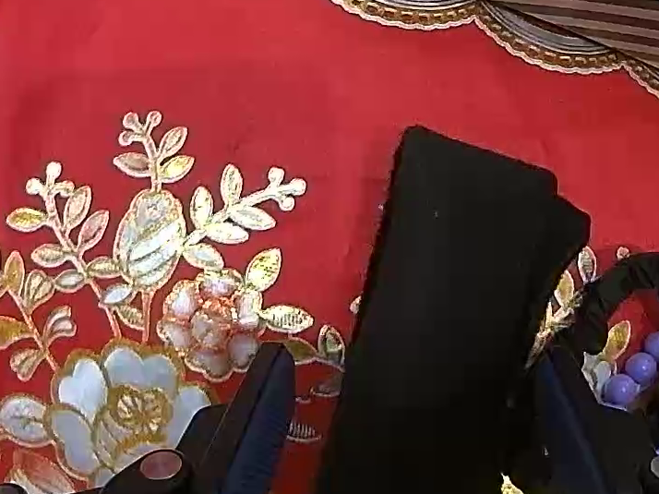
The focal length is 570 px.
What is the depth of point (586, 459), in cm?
8.4
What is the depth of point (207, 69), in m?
0.15
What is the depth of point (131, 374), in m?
0.14
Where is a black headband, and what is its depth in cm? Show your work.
Location: (448, 360)
Endpoints: (348, 344), (520, 387)
Span in the image = sqrt((520 - 348)**2 + (387 - 344)**2) = 177 px
Real span ~ 4.1 cm
Depth = focal length * real span / span in the image = 570 * 4.1 / 177 = 13.2 cm
